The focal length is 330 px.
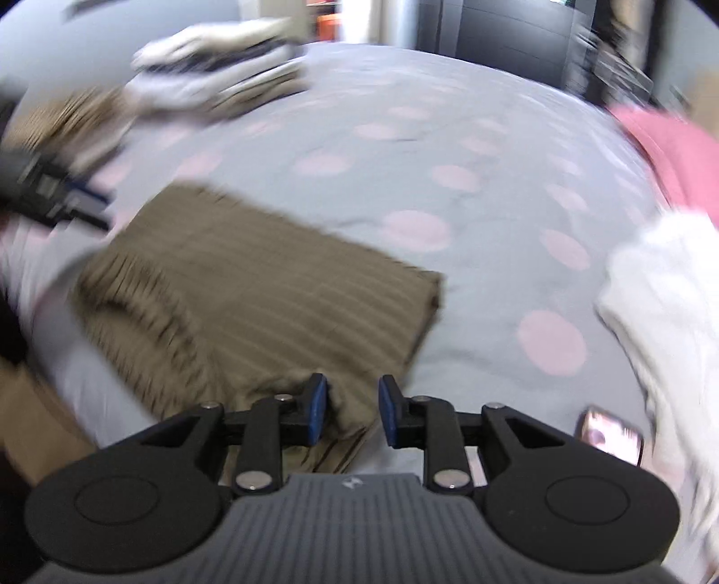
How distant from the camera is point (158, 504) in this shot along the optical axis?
0.145 ft

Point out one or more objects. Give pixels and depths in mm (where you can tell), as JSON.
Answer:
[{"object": "folded brown striped garment", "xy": [252, 279]}, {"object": "phone", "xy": [611, 434], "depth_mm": 193}, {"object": "pink garment", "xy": [674, 153]}]

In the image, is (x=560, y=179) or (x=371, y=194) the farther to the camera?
(x=560, y=179)

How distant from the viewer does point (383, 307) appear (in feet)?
0.72

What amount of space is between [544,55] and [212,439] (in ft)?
8.65

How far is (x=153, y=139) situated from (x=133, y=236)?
402 mm

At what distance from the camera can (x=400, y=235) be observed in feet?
1.13

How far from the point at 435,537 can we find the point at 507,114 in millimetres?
888

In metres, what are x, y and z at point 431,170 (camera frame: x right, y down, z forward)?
(0.107, -0.183, 0.440)

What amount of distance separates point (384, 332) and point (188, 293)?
0.498ft

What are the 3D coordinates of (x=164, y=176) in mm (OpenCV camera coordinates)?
(-286, -190, 427)

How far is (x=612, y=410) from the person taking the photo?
213 mm

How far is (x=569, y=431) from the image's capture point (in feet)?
0.68

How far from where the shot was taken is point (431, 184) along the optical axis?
41.5cm

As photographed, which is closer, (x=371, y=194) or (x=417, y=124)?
(x=371, y=194)

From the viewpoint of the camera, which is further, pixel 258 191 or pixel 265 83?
pixel 265 83

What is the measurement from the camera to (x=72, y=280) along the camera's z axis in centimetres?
30.1

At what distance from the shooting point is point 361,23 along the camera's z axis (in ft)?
8.83
